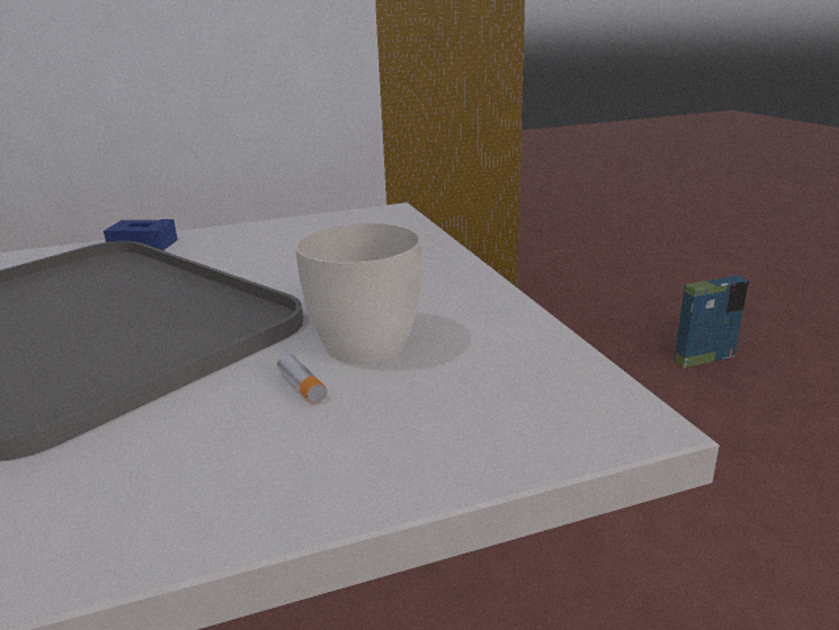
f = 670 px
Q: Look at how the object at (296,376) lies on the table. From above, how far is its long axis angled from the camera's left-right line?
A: 57°
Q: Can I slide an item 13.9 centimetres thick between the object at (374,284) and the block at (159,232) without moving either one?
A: Yes
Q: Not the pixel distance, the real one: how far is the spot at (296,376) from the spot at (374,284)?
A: 7.8 centimetres
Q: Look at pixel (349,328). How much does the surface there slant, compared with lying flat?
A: 78°
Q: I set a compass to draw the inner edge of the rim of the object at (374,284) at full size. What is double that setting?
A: 8.3 centimetres
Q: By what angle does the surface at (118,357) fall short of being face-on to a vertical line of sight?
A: 0°
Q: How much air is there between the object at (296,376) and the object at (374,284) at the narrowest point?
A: 2.3 centimetres
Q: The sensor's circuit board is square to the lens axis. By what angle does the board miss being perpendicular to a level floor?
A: 25°
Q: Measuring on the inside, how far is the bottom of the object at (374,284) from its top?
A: 7.3 centimetres
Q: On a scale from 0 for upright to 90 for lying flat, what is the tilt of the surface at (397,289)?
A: 4°
